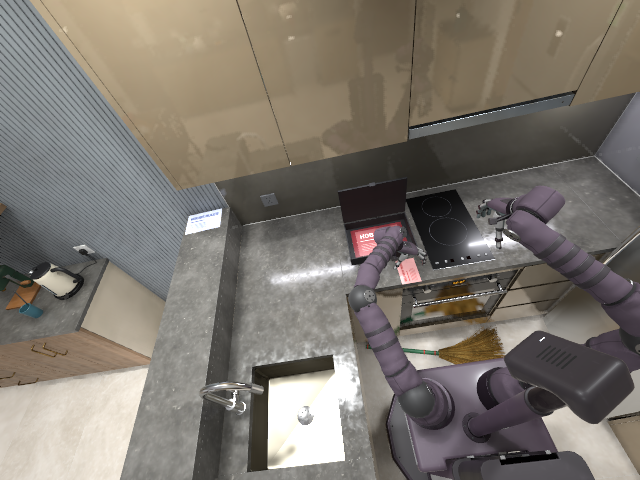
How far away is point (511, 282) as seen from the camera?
1.601 m

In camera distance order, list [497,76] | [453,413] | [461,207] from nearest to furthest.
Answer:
1. [497,76]
2. [453,413]
3. [461,207]

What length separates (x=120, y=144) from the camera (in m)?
1.372

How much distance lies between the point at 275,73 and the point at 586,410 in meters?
1.032

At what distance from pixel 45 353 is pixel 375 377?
87.80 inches

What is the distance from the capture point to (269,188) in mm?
1671

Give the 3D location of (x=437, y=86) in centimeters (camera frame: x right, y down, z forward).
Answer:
(39.2, -51.2, 97.3)

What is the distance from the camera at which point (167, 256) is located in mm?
2062

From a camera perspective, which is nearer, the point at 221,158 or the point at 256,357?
the point at 221,158

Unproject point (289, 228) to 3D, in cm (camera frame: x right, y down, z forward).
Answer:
(-18.9, -7.1, 180.5)

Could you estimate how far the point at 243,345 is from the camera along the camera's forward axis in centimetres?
140.3

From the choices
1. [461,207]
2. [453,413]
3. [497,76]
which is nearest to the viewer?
[497,76]

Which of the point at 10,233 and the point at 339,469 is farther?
the point at 10,233

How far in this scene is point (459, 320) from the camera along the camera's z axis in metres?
1.950

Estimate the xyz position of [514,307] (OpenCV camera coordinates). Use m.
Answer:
(1.232, 0.428, 1.847)

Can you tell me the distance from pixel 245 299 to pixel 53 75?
1222 mm

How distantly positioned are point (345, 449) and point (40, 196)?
6.397 feet

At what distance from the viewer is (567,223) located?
1476 millimetres

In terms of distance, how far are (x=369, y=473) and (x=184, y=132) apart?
1.364m

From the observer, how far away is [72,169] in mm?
1452

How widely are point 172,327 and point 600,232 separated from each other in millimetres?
2075

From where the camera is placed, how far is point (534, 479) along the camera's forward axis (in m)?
0.656

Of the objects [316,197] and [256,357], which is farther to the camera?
[316,197]
